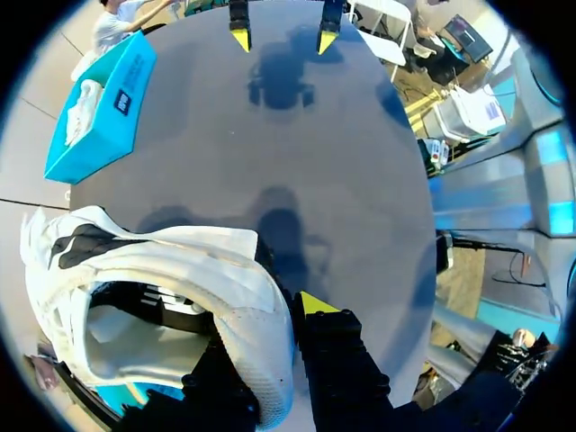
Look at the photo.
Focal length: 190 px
**i need the depth for pixel (398,246)
(A) 8.6 centimeters
(B) 16.7 centimeters
(C) 4.4 centimeters
(D) 32.5 centimeters**
D

**camera to pixel (195,155) distance pls
(A) 52.4 centimeters
(B) 18.4 centimeters
(C) 31.1 centimeters**
C

**is pixel (355,296) further away than 50 centimeters from cam
(A) No
(B) Yes**
A

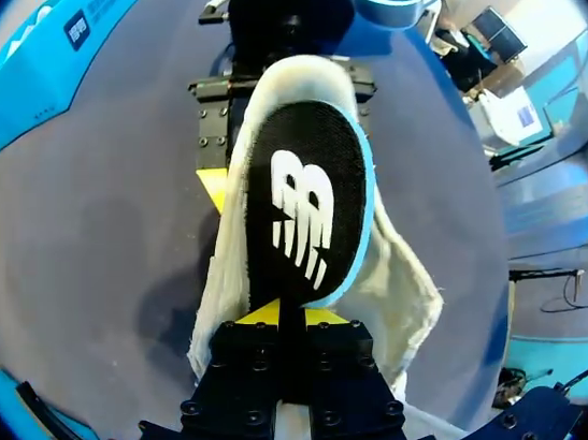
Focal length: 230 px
**i need the depth for pixel (461,164)
(A) 25.4 centimeters
(B) 15.5 centimeters**
A

**camera to pixel (453,335) distance pls
(A) 12.9 centimeters
(B) 20.2 centimeters
(C) 31.5 centimeters**
B

**is pixel (410,215) further away than 30 centimeters from cam
(A) No
(B) Yes**
A

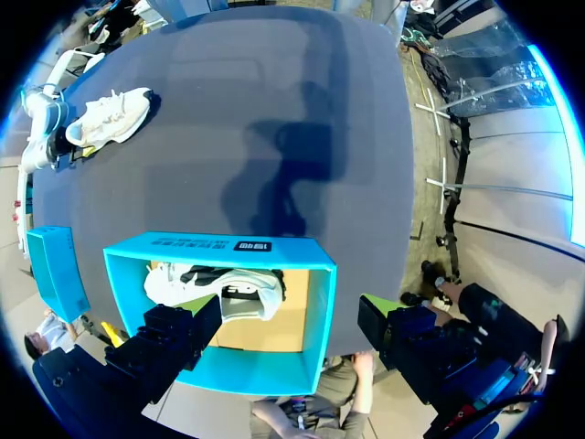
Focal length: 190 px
**i need the depth for pixel (361,225)
(A) 37.7 centimeters
(B) 70.4 centimeters
(C) 131.6 centimeters
(D) 246.1 centimeters**
A

**camera to pixel (187,72) distance pls
(A) 29.3 centimeters
(B) 44.4 centimeters**
A

**is pixel (427,154) further away than 200 centimeters from cam
(A) No
(B) Yes**
A

